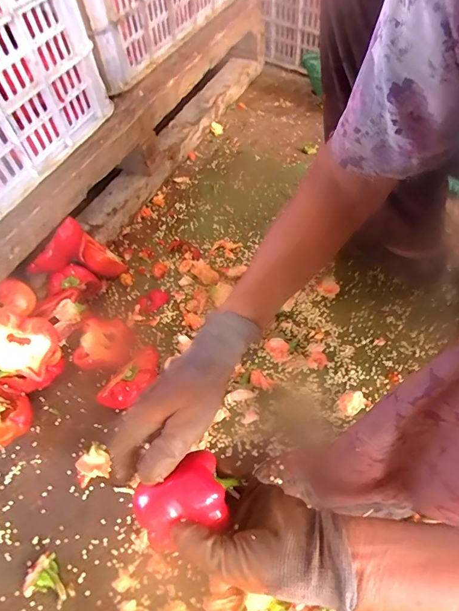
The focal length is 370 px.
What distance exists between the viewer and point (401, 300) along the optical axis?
1.909ft

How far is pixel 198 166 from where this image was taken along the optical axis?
2.750 ft

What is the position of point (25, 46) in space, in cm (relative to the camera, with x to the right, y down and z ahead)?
(-25.6, -32.4, 48.7)

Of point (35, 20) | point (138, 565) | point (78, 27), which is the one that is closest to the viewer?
point (138, 565)

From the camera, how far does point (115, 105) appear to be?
0.669 meters

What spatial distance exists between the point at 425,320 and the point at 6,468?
0.630 meters

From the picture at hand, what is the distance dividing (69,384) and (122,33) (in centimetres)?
59.1

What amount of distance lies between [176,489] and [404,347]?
1.290 feet

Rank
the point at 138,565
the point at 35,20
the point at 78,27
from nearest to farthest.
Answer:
the point at 138,565 → the point at 35,20 → the point at 78,27

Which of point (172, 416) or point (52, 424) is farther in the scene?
point (52, 424)

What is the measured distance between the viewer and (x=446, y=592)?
22.0 centimetres

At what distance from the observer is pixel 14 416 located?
0.486 metres

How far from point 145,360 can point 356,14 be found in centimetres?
45.1

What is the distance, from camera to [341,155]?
1.040 ft

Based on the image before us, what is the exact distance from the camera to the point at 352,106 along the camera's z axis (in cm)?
29.1

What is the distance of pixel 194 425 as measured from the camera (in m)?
0.292

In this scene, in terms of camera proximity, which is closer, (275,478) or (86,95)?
(275,478)

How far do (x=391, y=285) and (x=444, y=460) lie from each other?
0.464 metres

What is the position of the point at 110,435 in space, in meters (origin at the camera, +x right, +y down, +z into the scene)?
(-0.162, 0.180, 0.498)

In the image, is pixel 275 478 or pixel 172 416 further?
pixel 275 478

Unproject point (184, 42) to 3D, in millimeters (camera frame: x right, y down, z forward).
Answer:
(-93, -543, 796)

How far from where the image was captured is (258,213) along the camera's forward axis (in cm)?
73.0

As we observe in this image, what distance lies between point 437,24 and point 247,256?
17.80 inches
